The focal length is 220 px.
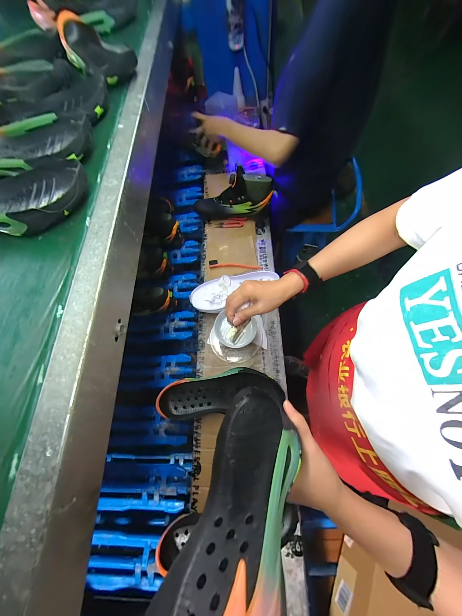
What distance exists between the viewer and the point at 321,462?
0.256 m

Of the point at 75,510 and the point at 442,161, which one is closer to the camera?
the point at 75,510

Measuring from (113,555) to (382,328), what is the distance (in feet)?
2.493

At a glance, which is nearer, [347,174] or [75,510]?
[75,510]

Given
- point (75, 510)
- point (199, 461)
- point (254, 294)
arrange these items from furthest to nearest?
point (199, 461) > point (254, 294) > point (75, 510)

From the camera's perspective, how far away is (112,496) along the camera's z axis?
54.2 centimetres

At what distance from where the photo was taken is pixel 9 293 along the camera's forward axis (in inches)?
11.24

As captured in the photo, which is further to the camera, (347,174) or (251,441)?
(347,174)

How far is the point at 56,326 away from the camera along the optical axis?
0.839 feet

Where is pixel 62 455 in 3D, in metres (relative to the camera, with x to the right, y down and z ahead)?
(-0.163, 0.142, 0.208)

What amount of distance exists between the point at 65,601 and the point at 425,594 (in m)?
0.339

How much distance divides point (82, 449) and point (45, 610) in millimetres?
112

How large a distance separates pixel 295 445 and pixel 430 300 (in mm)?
196

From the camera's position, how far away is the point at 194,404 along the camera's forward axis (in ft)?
1.643

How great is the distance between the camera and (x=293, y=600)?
41.6 cm

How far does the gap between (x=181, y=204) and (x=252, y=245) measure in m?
0.392

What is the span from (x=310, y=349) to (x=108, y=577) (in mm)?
732

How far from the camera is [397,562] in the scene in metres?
0.215

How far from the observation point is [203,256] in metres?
0.725

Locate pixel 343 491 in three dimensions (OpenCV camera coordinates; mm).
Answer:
(130, 213, 250)

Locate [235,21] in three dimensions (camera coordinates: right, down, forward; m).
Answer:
(0.015, -0.901, 0.678)

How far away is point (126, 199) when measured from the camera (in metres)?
0.346

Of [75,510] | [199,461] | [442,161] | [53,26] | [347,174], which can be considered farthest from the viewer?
[347,174]
